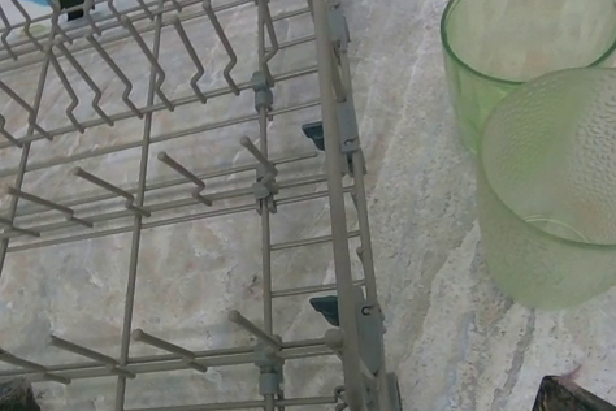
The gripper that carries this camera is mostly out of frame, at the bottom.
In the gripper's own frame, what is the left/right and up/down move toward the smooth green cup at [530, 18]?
Right by 5.6 in and up by 2.0 in
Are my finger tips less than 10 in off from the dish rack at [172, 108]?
No
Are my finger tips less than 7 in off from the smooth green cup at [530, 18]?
No
